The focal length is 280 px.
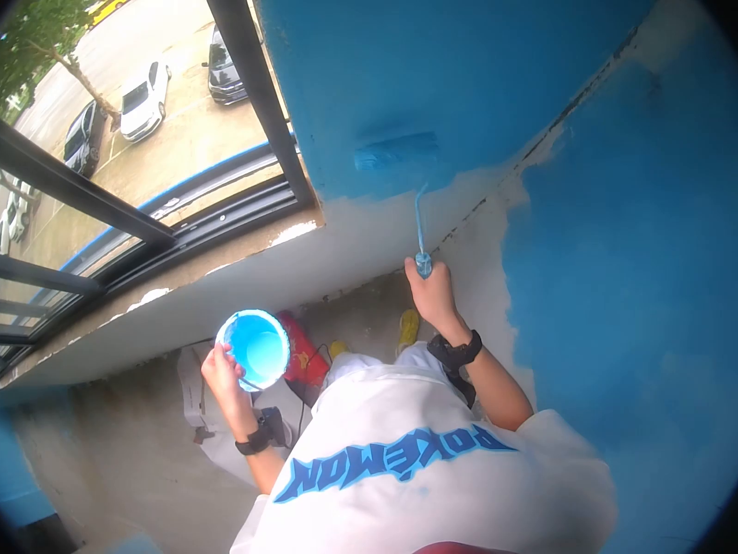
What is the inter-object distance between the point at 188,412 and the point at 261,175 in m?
1.757

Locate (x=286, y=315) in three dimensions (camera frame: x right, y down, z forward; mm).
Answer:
(-495, 233, 1647)

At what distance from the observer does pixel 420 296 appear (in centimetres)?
44.5

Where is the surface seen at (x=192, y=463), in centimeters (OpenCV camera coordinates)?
(-122.6, 132.9, 137.7)

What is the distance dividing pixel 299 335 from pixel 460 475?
4.850 ft

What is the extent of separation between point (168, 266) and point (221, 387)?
1.135 feet

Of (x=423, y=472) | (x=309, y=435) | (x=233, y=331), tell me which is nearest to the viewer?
(x=423, y=472)

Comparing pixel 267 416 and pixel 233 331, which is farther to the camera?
pixel 233 331

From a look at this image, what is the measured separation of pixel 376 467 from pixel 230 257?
19.52 inches

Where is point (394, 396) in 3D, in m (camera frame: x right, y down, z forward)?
(0.042, 0.190, 0.419)

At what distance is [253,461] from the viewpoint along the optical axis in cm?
37.3

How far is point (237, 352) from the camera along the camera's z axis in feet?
2.106

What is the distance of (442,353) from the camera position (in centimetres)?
47.7

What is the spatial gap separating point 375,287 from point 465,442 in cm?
140.5

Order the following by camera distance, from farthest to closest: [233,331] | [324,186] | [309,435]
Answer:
[233,331]
[324,186]
[309,435]

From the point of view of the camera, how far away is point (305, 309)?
166.0 cm

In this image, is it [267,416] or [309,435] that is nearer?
[309,435]

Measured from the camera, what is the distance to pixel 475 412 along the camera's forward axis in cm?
51.9

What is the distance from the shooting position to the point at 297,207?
0.561m

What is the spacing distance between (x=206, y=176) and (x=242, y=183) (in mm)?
118

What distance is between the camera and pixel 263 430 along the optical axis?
40.5 cm

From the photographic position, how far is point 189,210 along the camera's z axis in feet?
1.921

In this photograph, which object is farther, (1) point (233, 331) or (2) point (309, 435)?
(1) point (233, 331)
